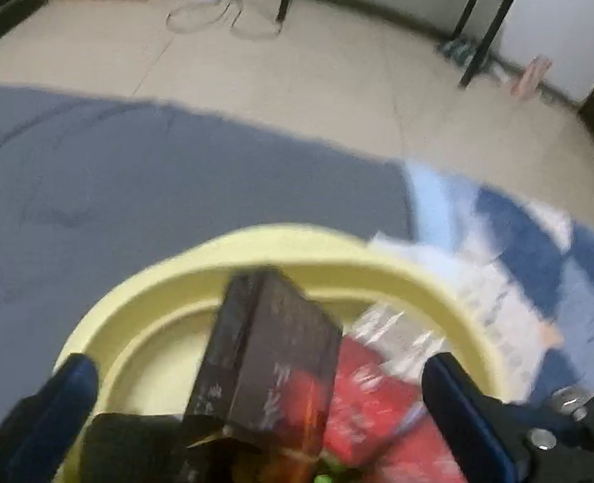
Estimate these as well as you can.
(1) For this image, determine the depth of pixel (x=405, y=144). Answer in cm. Digits only.
Solution: 113.4
(2) Depth-wise, which is further back, pixel (x=538, y=64) or pixel (x=395, y=370)?
Solution: pixel (x=538, y=64)
(3) At what distance from the camera does pixel (x=388, y=449) appear? Answer in cm. Digits only.
Solution: 14.7
(4) How far off is pixel (x=143, y=259) from whoever took this picture? Answer in cm. Digits only.
Solution: 22.2
(5) Quick one: depth of pixel (x=568, y=154)? Answer in cm. Digits only.
Solution: 149.9
(6) Depth of pixel (x=102, y=64) from the viewer? Answer in cm. Digits only.
Solution: 98.6
